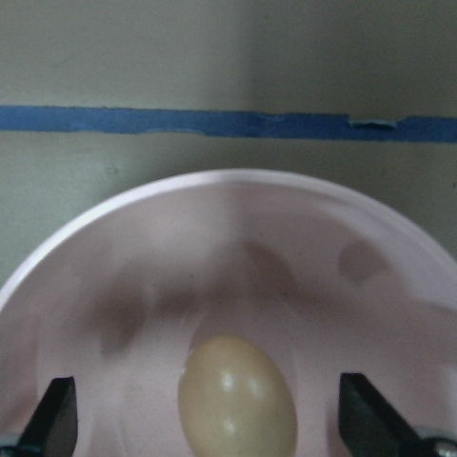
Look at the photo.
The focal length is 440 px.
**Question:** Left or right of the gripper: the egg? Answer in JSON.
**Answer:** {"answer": "right"}

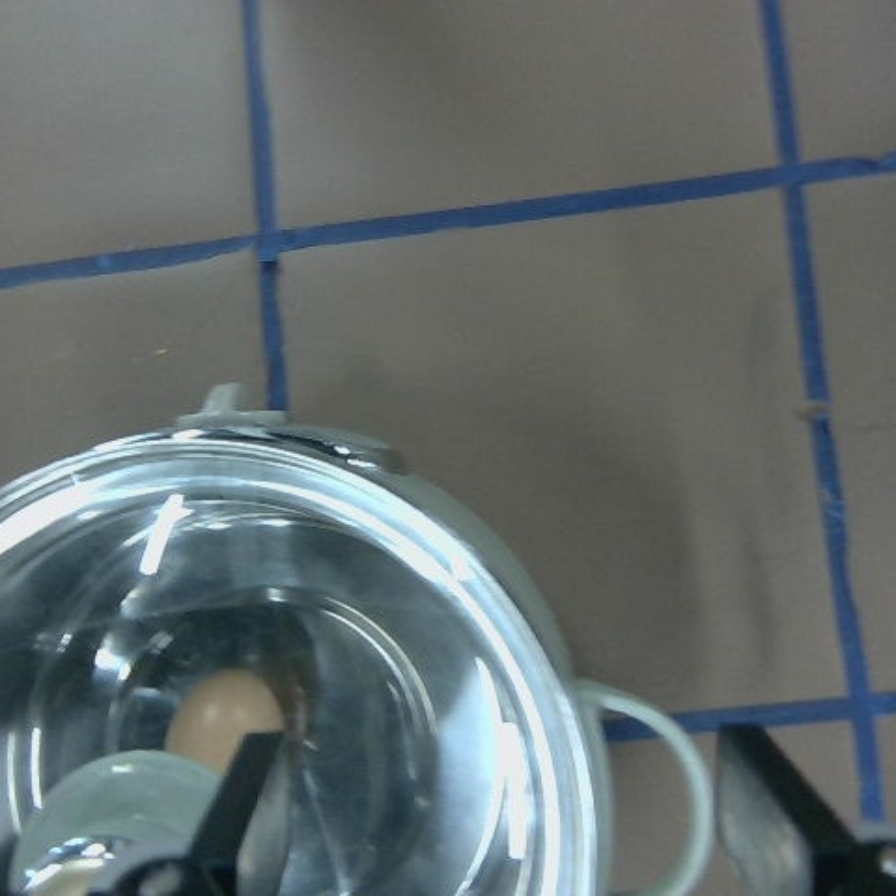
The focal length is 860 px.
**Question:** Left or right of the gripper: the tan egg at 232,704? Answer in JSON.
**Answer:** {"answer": "left"}

